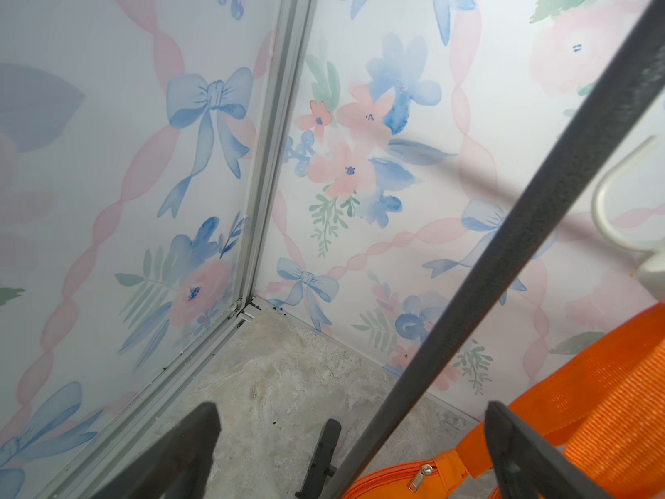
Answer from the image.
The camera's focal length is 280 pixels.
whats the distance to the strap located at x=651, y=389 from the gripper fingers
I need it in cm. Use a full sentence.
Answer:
The gap from the gripper tips to the strap located at x=651, y=389 is around 13.8 cm.
